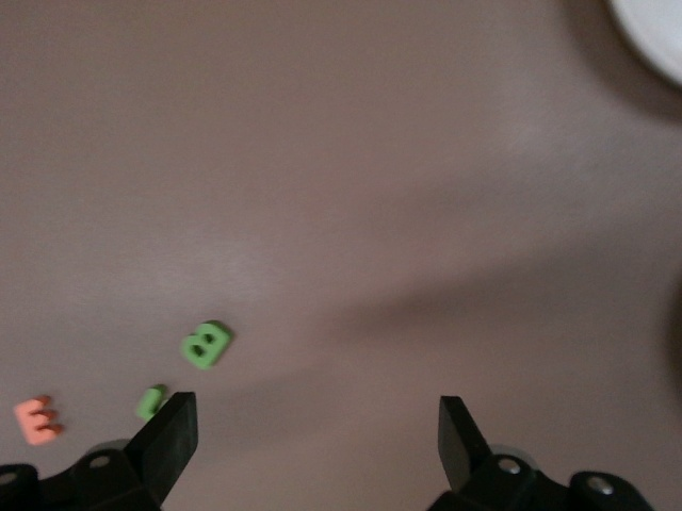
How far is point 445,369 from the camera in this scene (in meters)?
0.28

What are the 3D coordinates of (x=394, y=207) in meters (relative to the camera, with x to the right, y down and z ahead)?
(0.034, -0.036, 0.279)

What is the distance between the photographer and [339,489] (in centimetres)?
29.2

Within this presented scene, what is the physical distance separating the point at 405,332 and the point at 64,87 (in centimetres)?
29.5

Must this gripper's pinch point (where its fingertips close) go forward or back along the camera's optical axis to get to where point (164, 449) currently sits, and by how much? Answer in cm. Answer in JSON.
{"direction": "back", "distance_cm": 3.9}

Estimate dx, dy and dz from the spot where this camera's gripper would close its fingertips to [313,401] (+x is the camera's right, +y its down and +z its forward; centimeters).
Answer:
(-1.1, 3.8, 12.6)

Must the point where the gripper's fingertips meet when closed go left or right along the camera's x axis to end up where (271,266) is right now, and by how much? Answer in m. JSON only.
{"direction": "left", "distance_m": 0.040}

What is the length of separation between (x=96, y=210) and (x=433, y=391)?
0.27 metres

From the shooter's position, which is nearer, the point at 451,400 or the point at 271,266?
the point at 451,400

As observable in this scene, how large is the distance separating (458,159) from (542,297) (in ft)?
0.36

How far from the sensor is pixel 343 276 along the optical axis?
28.4 cm

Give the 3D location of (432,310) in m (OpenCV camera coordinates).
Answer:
(0.060, 0.034, 0.281)

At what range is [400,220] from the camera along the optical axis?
0.28 m

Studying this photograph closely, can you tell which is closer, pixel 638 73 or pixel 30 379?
pixel 638 73

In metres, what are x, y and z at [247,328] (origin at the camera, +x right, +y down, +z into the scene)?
(-0.068, 0.048, 0.290)

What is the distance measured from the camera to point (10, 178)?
295 mm

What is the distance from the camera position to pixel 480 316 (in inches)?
11.00

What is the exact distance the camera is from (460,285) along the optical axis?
0.916 ft

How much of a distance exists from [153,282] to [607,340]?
12.41 inches

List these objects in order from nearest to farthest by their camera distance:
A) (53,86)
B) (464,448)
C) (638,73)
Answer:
(464,448)
(638,73)
(53,86)

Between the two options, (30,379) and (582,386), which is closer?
(582,386)

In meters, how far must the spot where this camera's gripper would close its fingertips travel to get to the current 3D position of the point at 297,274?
0.13

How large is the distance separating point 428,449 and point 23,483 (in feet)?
0.80

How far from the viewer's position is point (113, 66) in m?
0.29

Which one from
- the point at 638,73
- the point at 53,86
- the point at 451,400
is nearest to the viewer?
the point at 451,400

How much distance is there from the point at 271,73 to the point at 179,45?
6.8 cm

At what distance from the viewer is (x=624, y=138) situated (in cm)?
26.7
